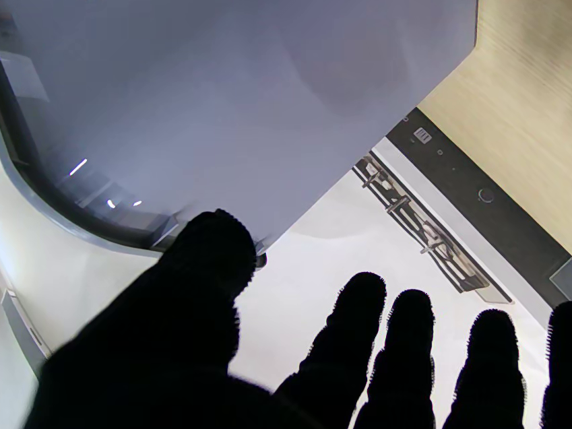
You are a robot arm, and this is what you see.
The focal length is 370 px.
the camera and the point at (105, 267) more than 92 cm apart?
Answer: Nope
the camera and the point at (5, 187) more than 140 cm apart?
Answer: Nope
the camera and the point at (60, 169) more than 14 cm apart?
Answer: Yep
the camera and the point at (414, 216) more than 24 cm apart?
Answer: Yep
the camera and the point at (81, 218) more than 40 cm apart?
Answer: Nope
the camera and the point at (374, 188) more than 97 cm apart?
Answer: Nope
